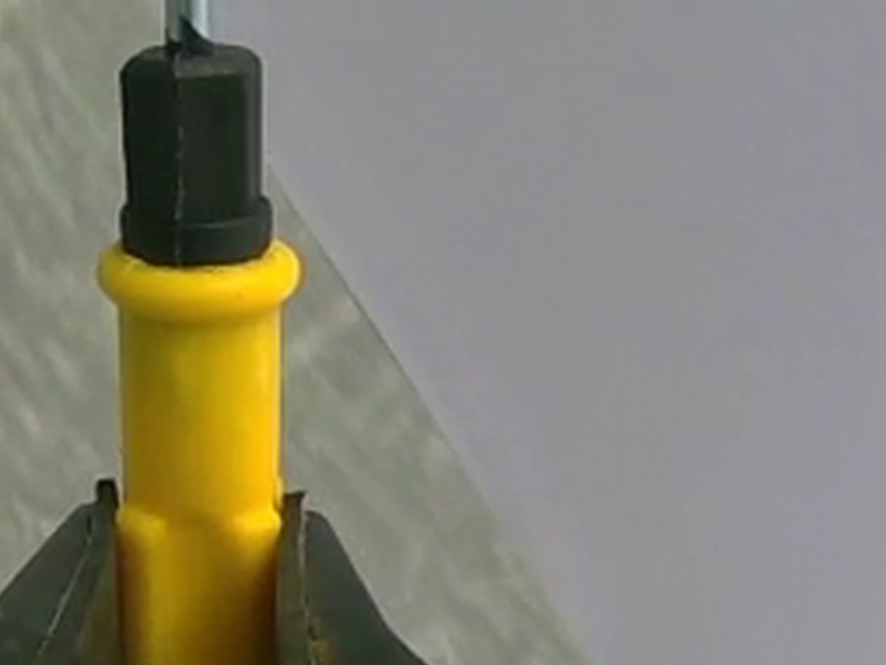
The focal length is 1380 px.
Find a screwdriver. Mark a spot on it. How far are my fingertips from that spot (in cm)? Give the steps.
Where the fingertips would meet: at (201, 541), depth ≈ 14.9 cm
Screwdriver: at (197, 274), depth ≈ 11.8 cm
Forward = object depth - fingertip depth = 11.8 - 14.9 = -3.1 cm
Right of the fingertips ≈ 0.1 cm
Down from the fingertips ≈ -2.7 cm
Distance = √(forward² + right² + down²) = √((-3.1)² + 0.1² + (-2.7)²) = 4.1 cm
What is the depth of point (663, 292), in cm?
69.9
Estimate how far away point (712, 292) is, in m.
0.692
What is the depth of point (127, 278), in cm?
12.0
